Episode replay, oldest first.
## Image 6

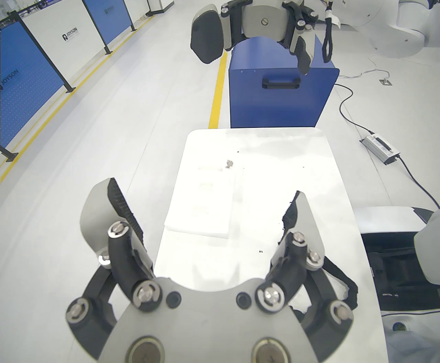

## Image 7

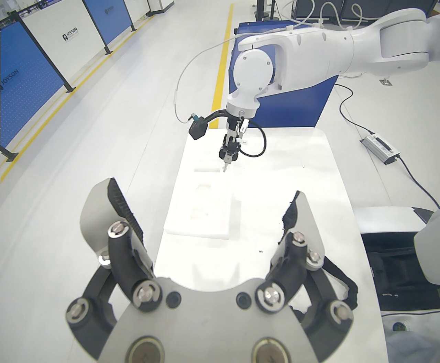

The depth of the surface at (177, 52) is 285.1 centimeters.
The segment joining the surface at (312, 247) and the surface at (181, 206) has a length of 48.2 centimeters.
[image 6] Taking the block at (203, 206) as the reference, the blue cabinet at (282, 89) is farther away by 11.6 centimeters.
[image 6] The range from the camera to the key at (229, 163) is 61.2 centimeters.
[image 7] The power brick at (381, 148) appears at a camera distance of 122.9 centimeters.
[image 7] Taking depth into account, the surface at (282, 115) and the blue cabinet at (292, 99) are 8.0 centimeters apart.
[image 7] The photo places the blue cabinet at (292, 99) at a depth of 67.7 centimeters.
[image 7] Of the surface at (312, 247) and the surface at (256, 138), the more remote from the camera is the surface at (256, 138).
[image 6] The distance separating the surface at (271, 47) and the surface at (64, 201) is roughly 191.5 centimeters.
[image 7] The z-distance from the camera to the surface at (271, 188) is 57.6 centimeters.
